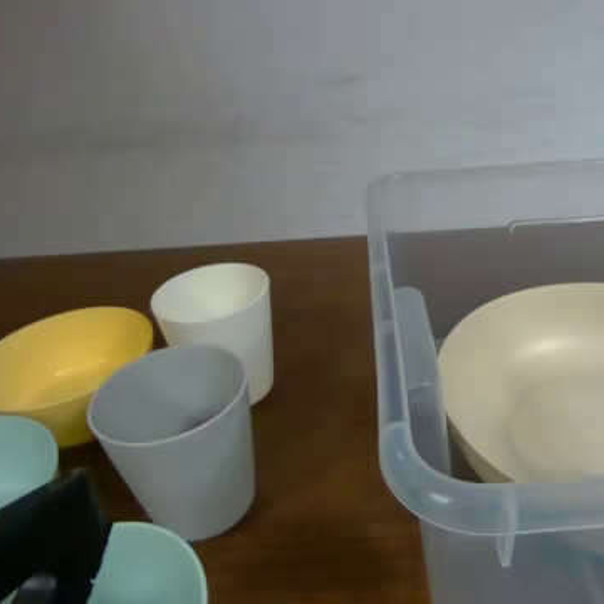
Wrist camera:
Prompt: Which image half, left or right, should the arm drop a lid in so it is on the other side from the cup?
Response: Right.

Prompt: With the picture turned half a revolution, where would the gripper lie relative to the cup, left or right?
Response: Left.

